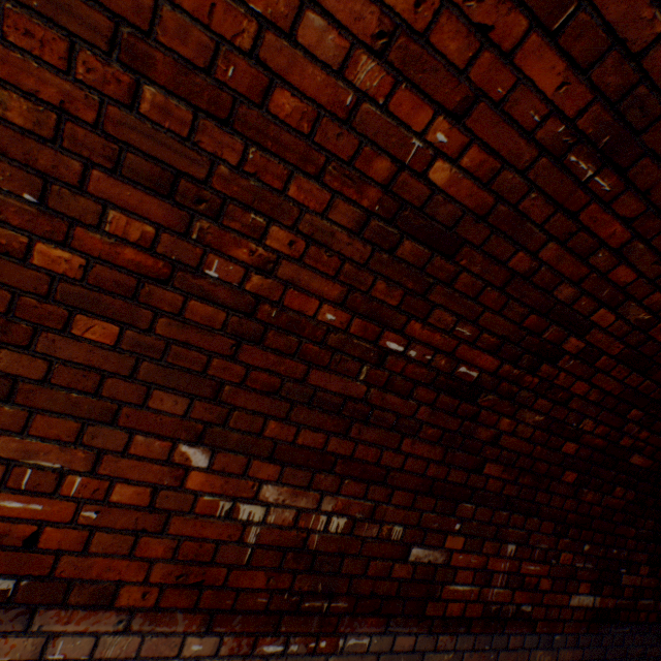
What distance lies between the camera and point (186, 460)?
4.34 feet

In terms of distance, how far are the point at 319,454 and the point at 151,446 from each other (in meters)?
0.71

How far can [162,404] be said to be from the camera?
127cm

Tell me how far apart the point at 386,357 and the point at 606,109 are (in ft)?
3.70

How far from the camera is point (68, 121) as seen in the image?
3.05 feet

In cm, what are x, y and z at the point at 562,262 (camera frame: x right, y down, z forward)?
(100, -29, 143)

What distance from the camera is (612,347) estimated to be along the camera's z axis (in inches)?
70.3

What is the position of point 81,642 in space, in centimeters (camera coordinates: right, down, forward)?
(-91, 114, 121)

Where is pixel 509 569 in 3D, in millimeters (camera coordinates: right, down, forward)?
(1143, 1525, 2107)

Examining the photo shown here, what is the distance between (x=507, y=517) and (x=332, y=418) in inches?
56.9

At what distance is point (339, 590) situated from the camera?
64.0 inches

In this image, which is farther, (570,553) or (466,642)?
(570,553)

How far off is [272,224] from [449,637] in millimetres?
2453

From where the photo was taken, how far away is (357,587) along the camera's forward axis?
5.47 feet

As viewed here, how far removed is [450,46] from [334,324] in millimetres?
955

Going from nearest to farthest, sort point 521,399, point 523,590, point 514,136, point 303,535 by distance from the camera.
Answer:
point 514,136 < point 303,535 < point 521,399 < point 523,590

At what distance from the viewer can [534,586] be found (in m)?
2.21

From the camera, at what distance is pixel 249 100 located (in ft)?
3.18

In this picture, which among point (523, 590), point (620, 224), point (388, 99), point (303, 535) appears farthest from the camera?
point (523, 590)

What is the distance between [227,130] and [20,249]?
0.74m

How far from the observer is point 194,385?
1.29 m

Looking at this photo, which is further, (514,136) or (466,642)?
(466,642)

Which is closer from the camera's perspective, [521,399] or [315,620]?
[315,620]
